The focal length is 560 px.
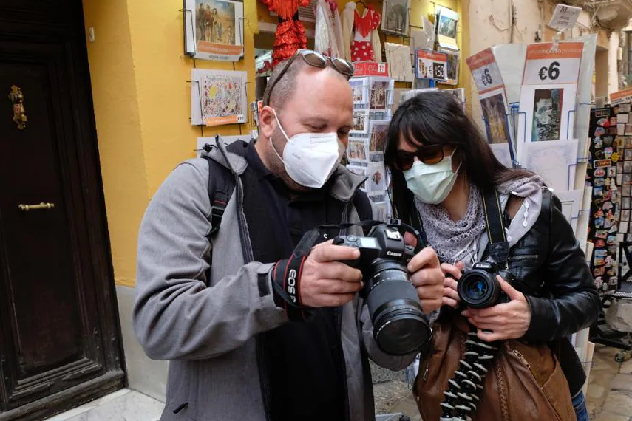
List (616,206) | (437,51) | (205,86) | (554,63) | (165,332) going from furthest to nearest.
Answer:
(437,51) → (616,206) → (205,86) → (554,63) → (165,332)

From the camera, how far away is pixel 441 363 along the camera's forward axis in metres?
1.65

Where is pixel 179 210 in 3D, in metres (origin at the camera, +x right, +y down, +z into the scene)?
(-0.31, 0.00, 1.28)

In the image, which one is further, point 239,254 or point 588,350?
point 588,350

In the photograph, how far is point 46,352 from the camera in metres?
3.37

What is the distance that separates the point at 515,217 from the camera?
5.68ft

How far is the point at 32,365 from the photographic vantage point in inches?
130

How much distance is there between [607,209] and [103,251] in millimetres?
3883

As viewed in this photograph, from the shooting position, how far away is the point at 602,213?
15.0 ft

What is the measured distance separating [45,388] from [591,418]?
3.50 m

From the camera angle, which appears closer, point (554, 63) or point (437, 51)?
point (554, 63)

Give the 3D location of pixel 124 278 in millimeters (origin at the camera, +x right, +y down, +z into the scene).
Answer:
(-1231, 441, 3588)

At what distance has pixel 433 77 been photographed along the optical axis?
632 cm

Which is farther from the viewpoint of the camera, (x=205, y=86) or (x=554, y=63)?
(x=205, y=86)

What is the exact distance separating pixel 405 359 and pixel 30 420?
109 inches

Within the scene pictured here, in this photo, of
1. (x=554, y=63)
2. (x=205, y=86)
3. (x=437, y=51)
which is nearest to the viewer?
(x=554, y=63)

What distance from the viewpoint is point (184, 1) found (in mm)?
3595

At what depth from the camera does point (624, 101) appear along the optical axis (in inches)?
207

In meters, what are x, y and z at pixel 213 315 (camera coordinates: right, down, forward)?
(-0.21, 0.22, 1.15)

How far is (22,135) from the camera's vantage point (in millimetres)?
3238

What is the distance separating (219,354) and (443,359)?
76cm

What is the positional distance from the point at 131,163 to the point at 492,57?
2243mm

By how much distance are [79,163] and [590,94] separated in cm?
306
